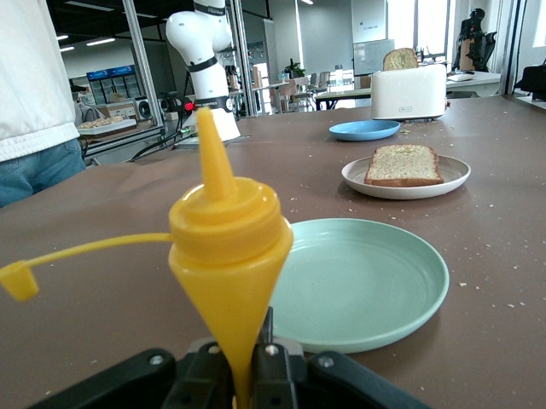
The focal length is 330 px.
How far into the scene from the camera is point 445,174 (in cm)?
53.9

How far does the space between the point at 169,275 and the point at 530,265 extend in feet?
1.200

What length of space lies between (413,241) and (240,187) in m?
0.267

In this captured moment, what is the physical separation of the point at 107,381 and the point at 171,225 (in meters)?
0.051

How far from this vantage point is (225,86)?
1.082 meters

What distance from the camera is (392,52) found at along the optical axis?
1090mm

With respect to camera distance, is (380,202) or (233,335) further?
(380,202)

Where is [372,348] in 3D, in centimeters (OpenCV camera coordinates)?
(6.4, 9.4, 21.6)

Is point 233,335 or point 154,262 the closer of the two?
point 233,335

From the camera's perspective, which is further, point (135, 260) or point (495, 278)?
point (135, 260)

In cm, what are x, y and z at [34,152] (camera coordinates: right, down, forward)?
(-57.2, -12.8, 77.7)

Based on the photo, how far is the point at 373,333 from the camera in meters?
0.242

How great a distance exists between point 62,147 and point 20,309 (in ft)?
2.199

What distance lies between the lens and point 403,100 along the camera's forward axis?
1.051 m

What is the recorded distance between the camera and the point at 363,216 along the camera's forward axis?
0.453 m

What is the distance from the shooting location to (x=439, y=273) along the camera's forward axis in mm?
276

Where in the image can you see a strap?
[78, 249]

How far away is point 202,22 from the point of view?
3.168 feet
